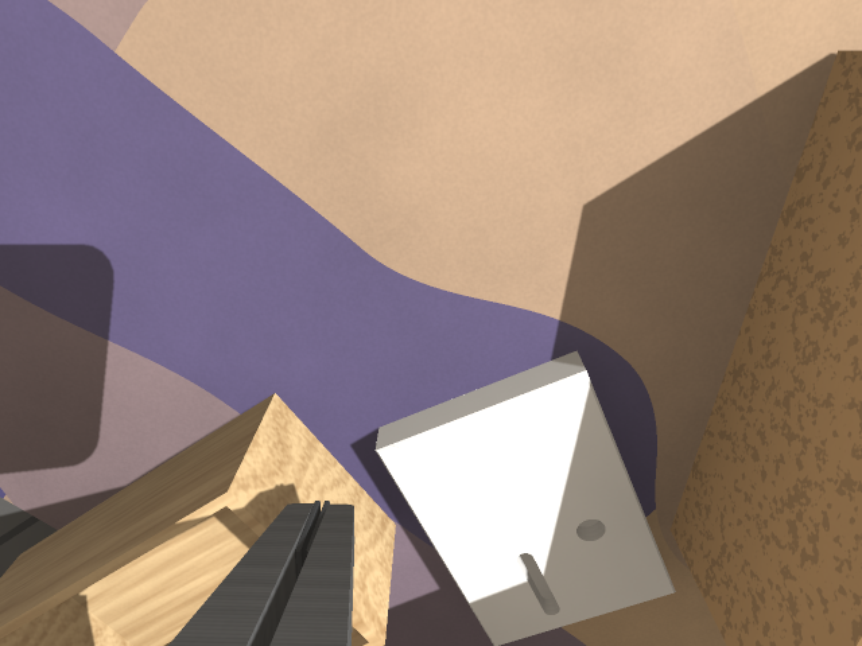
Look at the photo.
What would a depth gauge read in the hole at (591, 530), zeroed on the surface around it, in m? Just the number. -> 0.005
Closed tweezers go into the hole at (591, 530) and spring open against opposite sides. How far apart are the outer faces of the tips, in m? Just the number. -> 0.007
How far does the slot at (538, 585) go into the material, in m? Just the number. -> 0.005
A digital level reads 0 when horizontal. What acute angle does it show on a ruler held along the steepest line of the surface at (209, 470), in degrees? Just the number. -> 90
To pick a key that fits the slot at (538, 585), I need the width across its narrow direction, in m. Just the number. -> 0.004
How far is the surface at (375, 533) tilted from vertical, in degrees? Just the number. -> 0
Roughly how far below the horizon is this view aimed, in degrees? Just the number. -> 66
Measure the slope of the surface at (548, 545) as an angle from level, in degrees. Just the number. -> 0
